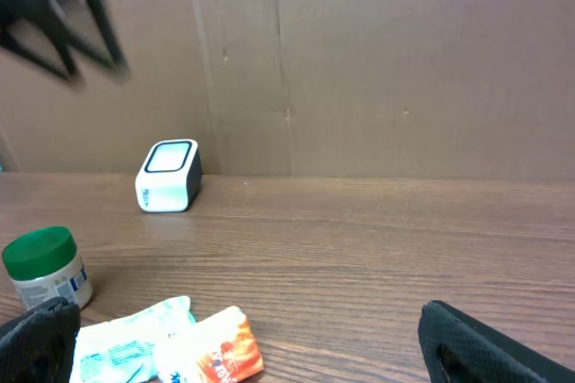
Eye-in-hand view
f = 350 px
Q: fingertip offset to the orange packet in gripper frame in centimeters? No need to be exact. 4 cm to the left, 16 cm down, 12 cm forward
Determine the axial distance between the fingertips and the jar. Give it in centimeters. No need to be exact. 21 cm
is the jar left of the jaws yes
